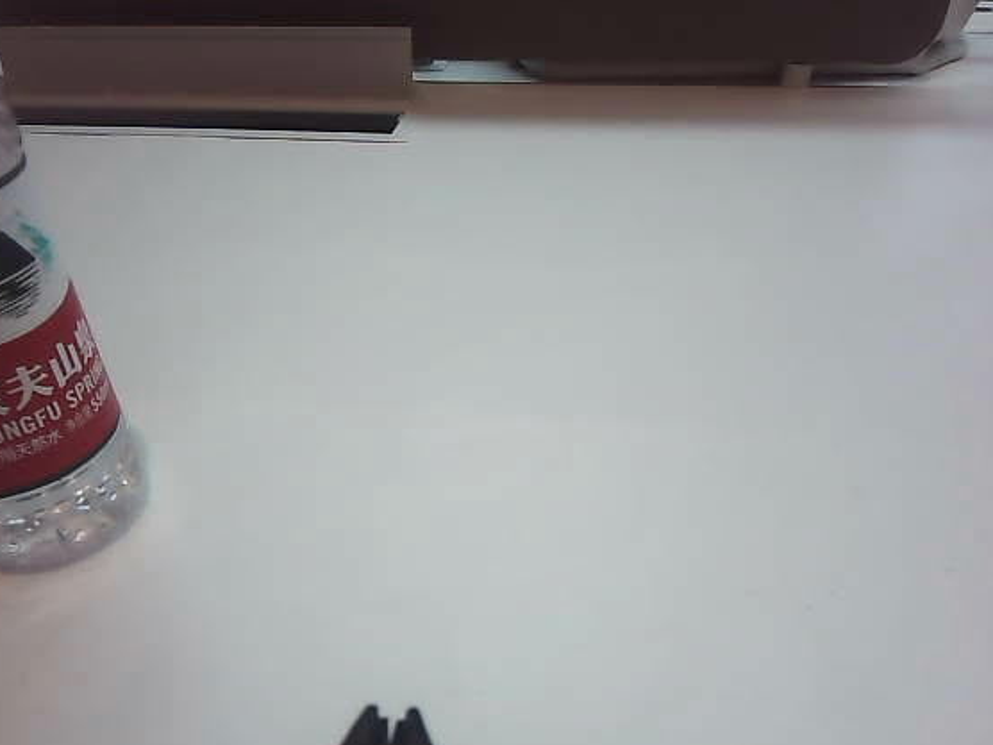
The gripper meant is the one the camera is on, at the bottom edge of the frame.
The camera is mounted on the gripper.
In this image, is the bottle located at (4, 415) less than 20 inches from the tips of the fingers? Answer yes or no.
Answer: yes
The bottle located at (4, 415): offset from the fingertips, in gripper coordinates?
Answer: left: 5.1 inches, then down: 1.6 inches, then forward: 5.5 inches
